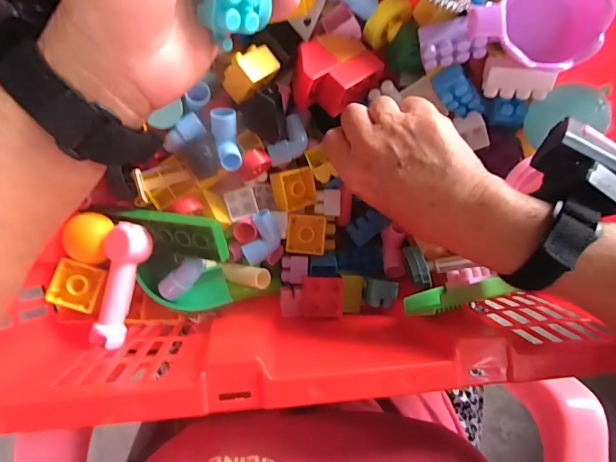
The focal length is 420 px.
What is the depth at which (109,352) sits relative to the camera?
29.5 centimetres

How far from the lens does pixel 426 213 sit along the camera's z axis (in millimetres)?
263

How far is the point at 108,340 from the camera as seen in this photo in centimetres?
29.5

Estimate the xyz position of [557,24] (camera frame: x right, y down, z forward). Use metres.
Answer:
(0.176, -0.146, 0.292)

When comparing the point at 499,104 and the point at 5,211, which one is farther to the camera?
the point at 499,104

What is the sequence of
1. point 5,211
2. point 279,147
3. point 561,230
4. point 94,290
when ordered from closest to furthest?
point 5,211
point 561,230
point 94,290
point 279,147

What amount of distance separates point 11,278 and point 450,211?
0.241 meters

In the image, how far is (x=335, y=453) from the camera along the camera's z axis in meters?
0.285

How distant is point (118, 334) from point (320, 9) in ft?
0.963

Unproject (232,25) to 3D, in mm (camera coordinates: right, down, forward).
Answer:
(-37, -100, 204)

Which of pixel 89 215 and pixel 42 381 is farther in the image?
pixel 89 215

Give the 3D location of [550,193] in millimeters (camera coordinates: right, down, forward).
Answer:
(145, -22, 248)

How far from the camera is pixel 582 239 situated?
228 mm

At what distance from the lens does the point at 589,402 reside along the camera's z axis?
40.6cm

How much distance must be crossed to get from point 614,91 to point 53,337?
17.89 inches

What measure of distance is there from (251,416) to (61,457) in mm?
177

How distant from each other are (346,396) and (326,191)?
0.582 feet

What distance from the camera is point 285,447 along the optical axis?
0.285 metres

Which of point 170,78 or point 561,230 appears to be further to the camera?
point 561,230

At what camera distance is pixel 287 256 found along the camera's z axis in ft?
1.165

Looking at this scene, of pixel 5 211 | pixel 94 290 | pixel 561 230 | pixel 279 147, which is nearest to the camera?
pixel 5 211

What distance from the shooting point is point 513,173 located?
1.010 feet

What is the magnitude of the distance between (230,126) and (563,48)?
246mm
